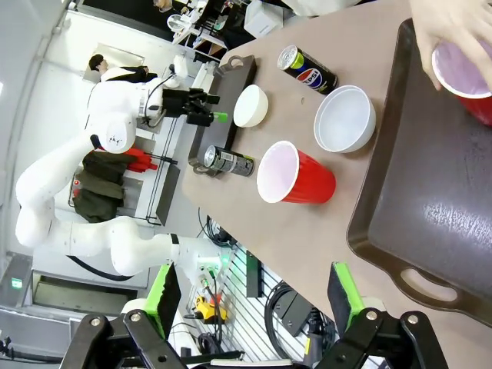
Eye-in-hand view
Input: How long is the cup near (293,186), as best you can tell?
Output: about 125 mm
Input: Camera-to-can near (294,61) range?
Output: about 433 mm
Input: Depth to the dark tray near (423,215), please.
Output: about 315 mm
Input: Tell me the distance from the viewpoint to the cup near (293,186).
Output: about 392 mm
